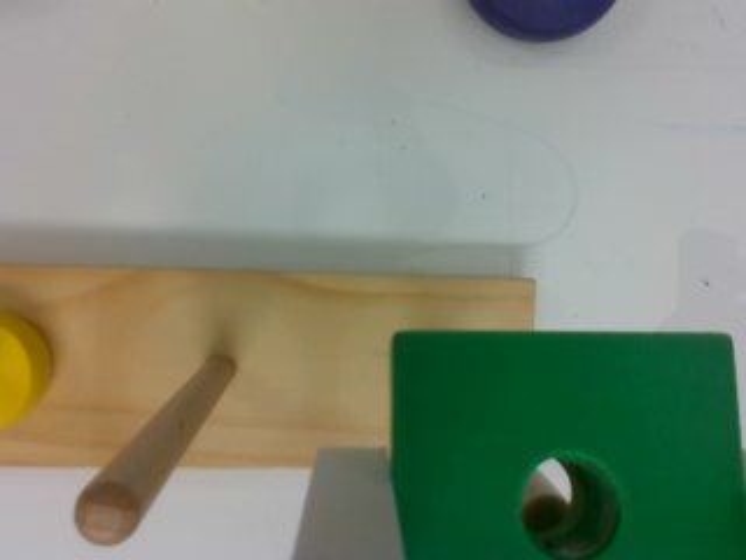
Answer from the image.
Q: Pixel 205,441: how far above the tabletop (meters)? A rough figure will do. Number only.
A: 0.02
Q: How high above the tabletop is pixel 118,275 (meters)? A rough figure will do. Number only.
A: 0.02
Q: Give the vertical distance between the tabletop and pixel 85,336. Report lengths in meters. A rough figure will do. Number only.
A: 0.02
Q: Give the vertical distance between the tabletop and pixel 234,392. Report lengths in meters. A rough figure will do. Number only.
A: 0.02
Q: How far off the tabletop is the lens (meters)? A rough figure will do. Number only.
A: 0.33
